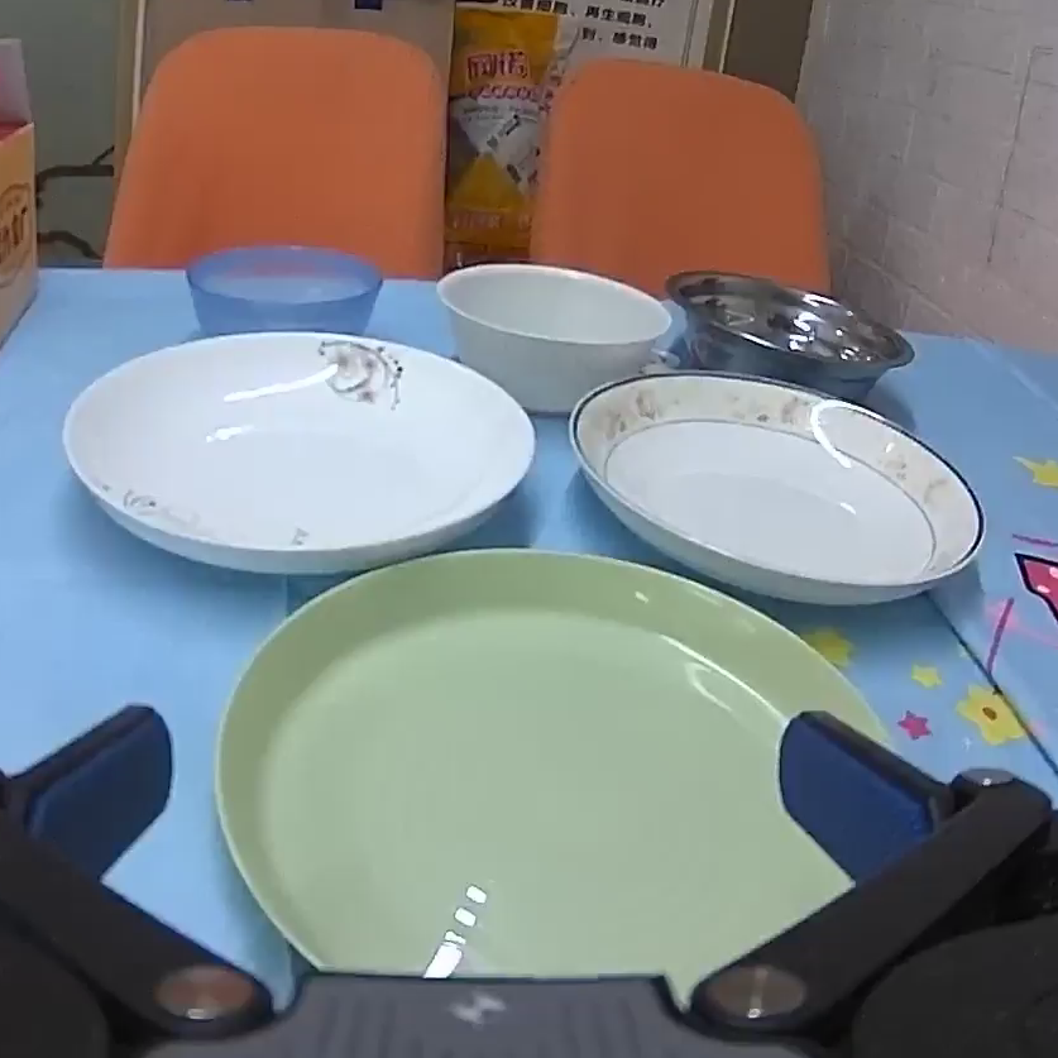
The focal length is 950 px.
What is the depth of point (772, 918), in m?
0.199
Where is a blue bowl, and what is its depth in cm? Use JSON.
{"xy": [269, 307], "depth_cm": 40.5}
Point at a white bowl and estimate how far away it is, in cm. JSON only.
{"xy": [579, 312], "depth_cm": 48.1}
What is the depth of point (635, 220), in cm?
99.0
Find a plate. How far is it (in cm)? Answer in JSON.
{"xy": [488, 764], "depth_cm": 23.7}
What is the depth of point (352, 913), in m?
0.191
